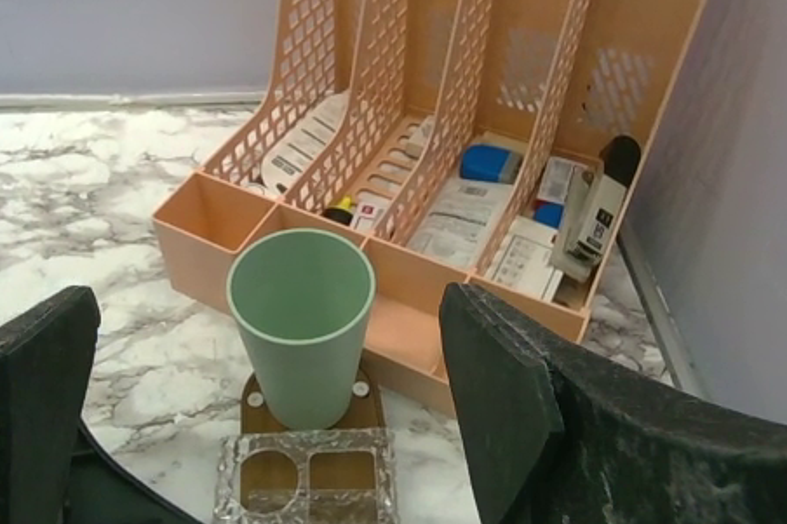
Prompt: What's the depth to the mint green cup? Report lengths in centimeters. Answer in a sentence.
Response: I'd say 45.7 cm.

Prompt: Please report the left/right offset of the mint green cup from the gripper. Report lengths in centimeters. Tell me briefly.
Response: Best guess: 1.1 cm right.

